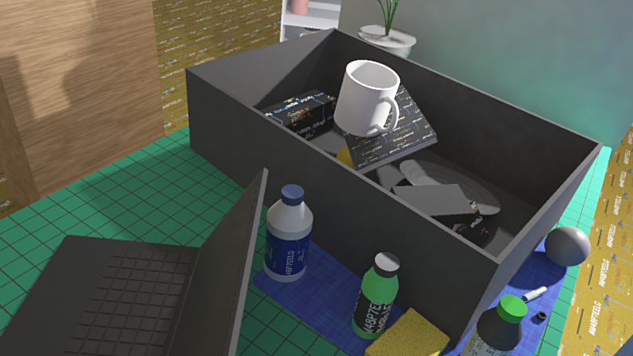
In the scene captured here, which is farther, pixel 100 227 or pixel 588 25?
pixel 588 25

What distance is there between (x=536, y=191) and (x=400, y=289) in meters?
0.40

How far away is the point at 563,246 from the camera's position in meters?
0.73

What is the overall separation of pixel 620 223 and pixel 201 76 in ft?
6.62

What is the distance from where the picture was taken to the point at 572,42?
105.8cm

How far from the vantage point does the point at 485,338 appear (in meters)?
0.54

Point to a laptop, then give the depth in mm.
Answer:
(135, 308), 598 mm

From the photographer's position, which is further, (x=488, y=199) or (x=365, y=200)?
(x=488, y=199)

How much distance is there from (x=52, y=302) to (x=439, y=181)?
0.67 meters

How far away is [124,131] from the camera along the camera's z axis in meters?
1.75

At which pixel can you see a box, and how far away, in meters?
(438, 202), 0.664 meters

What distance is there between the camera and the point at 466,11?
1.15 m

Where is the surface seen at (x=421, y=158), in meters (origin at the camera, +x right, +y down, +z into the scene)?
(0.221, -0.040, 0.972)

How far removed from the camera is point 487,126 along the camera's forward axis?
888mm

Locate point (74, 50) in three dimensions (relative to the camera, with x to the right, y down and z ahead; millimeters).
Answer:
(-759, -402, 1446)

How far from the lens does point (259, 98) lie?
0.98m

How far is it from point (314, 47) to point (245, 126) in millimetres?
367

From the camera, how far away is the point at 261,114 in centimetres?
71.4

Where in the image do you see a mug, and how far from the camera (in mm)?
(366, 101), 756 mm

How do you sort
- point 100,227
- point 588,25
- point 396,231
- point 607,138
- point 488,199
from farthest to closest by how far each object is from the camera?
point 607,138
point 588,25
point 488,199
point 100,227
point 396,231

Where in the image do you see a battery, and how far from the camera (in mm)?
(534, 294), 699 mm
